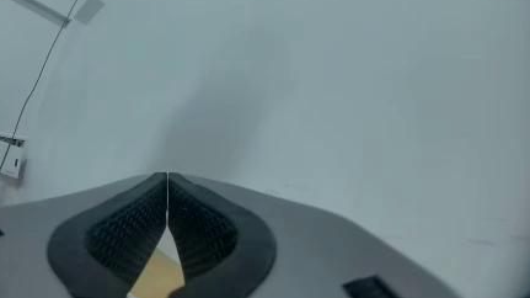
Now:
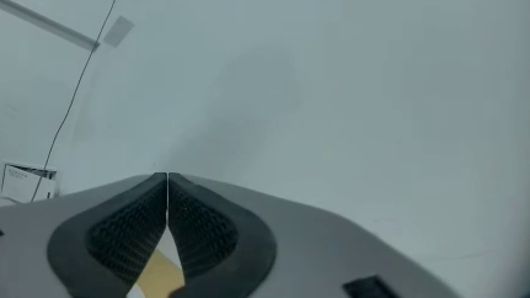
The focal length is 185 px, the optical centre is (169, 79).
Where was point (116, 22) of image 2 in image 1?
[87, 1]
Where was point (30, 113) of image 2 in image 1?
[1, 83]
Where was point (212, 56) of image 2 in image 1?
[164, 36]
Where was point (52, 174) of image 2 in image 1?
[20, 142]
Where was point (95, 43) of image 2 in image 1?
[65, 20]
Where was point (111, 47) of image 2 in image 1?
[81, 24]
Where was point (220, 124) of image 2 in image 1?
[164, 94]
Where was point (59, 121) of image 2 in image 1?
[29, 92]
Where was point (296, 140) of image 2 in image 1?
[221, 109]
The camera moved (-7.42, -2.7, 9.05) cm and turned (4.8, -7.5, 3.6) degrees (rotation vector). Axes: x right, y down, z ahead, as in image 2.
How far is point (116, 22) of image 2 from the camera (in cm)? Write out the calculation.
In image 1: (87, 1)
Lens distortion: too large to triangulate
Depth by eye ≈ 101.1 cm
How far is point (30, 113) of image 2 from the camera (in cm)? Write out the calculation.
In image 1: (1, 83)
Lens distortion: too large to triangulate
Depth by eye ≈ 82.7 cm
